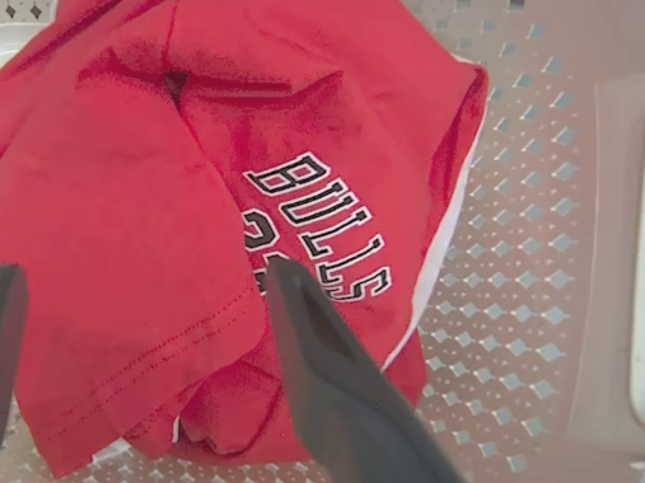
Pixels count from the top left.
Between point x=131, y=120 and point x=629, y=156, the one more in the foreground is point x=131, y=120.
Of point x=617, y=453 and point x=504, y=420, the more remote from the camera is point x=504, y=420.
Along the camera's viewing axis, point x=612, y=150 is 21.5 centimetres out.
